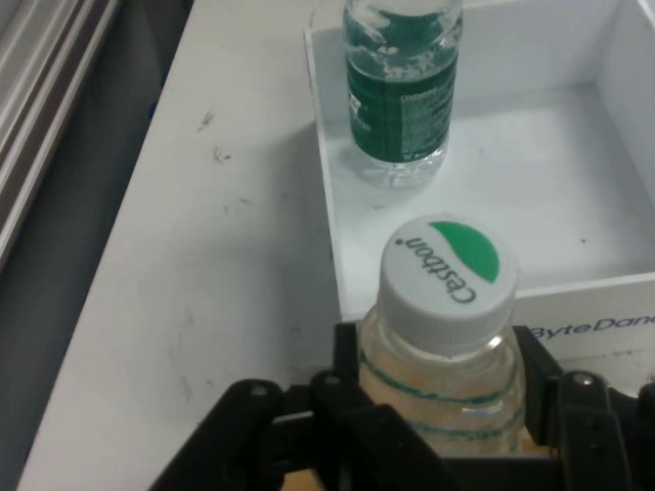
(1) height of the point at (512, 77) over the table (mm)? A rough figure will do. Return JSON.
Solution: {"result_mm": 19}
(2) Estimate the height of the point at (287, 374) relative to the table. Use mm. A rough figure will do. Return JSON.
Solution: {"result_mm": 0}
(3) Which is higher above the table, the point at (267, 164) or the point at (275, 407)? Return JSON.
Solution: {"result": "point at (275, 407)"}
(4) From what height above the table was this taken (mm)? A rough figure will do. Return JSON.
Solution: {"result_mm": 319}
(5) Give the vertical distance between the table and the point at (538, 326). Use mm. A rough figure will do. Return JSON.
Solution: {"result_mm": 49}
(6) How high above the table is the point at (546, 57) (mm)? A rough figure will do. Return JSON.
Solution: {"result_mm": 33}
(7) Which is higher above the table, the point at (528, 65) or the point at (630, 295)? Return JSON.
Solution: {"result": "point at (630, 295)"}
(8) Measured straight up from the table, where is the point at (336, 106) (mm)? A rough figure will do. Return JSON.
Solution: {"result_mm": 21}
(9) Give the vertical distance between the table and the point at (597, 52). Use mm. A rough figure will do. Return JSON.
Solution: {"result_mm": 33}
